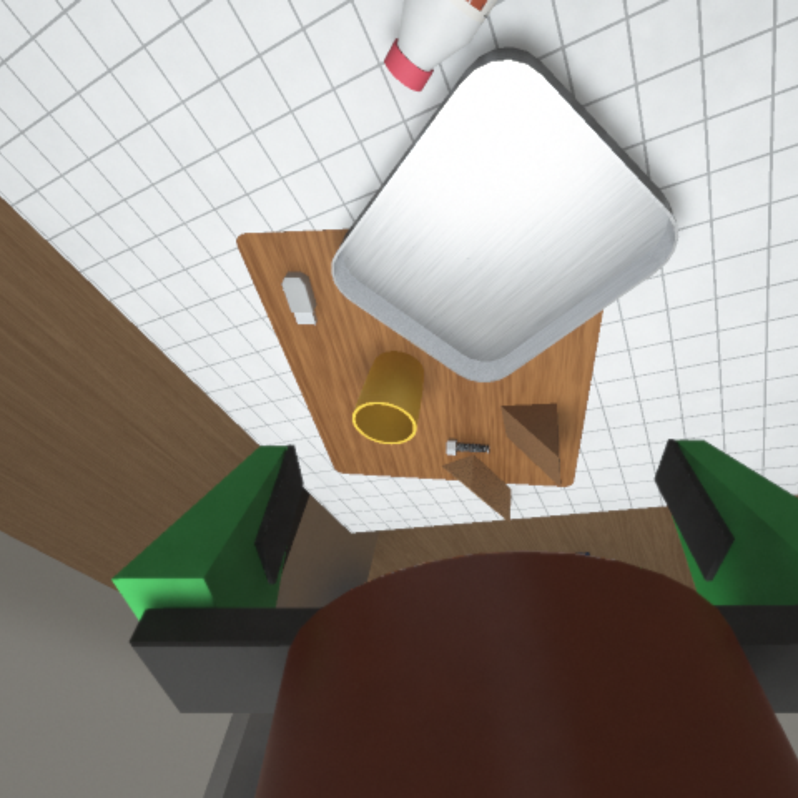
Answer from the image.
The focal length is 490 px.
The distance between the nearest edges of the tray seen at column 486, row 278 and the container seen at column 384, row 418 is 39 mm.
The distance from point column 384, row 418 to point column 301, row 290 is 165 mm.
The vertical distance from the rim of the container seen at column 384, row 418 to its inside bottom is 75 mm.
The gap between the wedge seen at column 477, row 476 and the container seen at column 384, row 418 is 138 mm.
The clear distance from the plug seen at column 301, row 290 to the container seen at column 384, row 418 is 75 mm.
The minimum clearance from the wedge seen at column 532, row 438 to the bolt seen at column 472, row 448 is 24 mm.
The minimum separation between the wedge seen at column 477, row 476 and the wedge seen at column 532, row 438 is 59 mm.
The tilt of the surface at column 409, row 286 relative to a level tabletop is 0 degrees.
